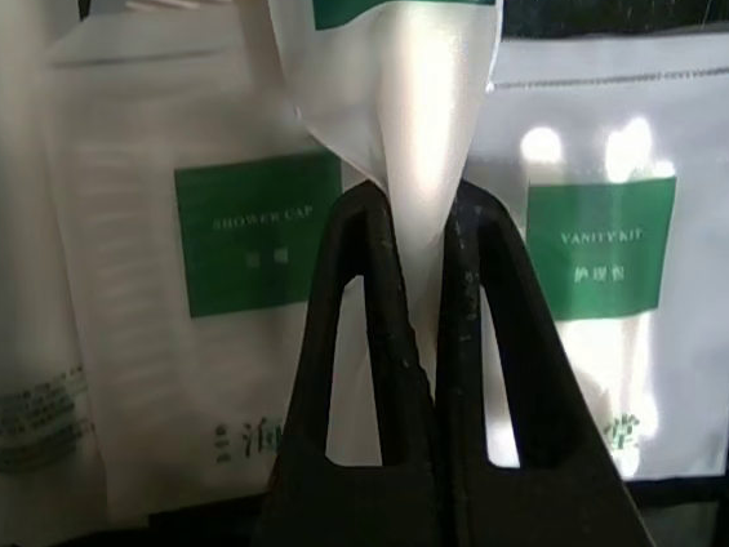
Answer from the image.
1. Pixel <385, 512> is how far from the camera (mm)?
82mm
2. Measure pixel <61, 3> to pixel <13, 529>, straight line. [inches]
3.8in
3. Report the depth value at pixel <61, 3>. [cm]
13.0cm
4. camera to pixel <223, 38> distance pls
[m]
0.134m
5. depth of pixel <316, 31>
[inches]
4.4in
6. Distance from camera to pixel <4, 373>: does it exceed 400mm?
nope
